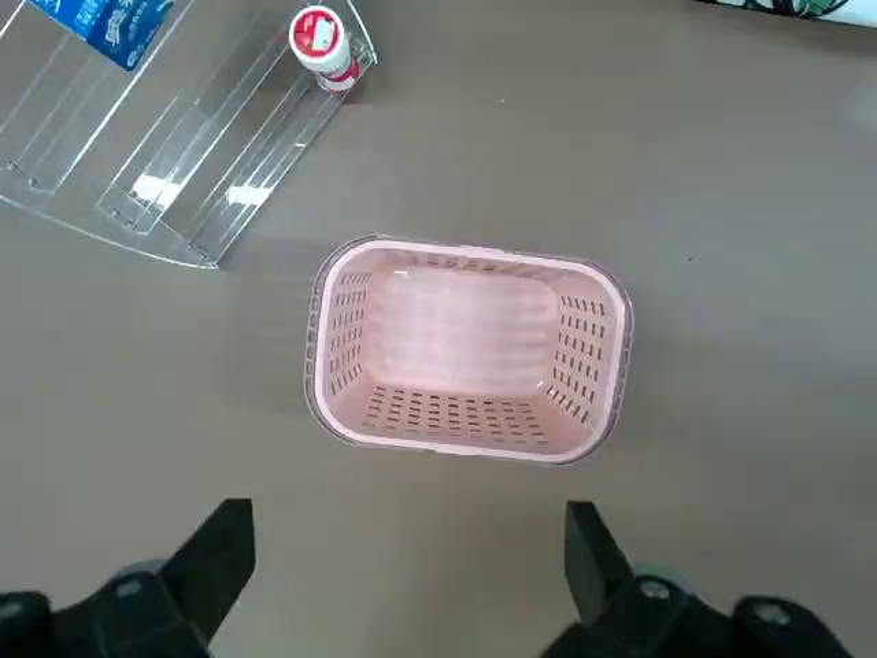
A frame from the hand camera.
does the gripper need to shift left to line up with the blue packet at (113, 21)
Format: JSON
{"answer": true}

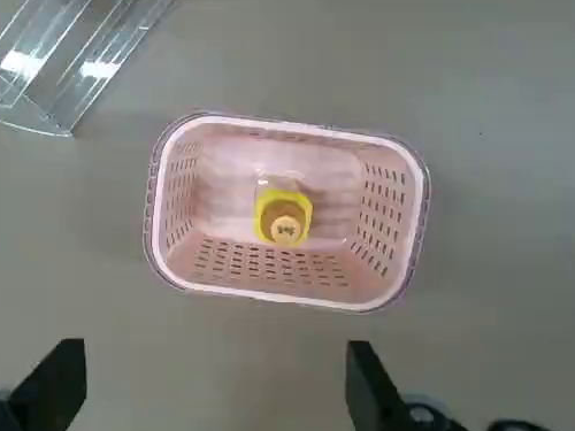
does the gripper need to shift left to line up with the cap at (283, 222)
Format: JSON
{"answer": false}

